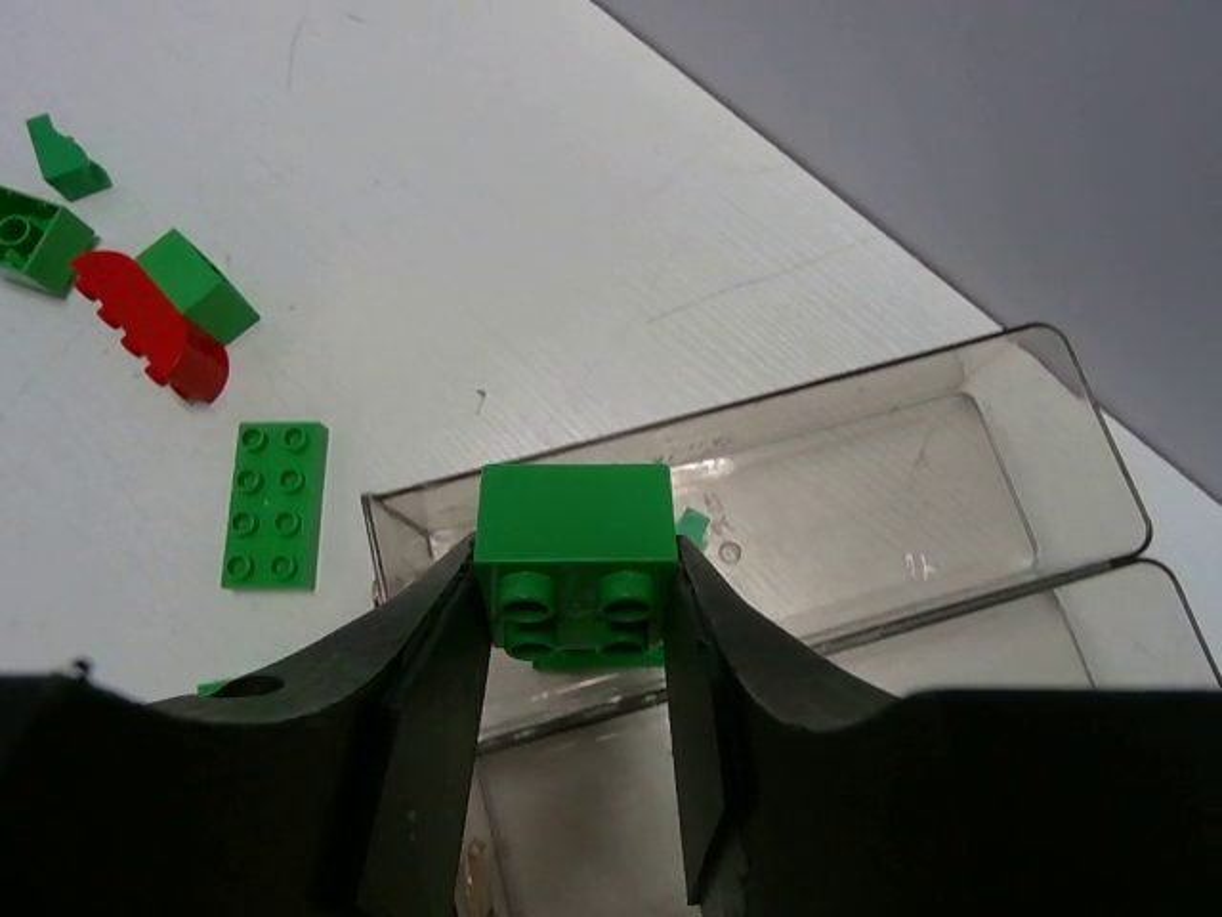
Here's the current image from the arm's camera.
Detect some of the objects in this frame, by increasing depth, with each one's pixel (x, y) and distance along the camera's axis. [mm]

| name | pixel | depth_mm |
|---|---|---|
| red toy block | [182, 356] | 270 |
| clear plastic bin | [967, 514] | 285 |

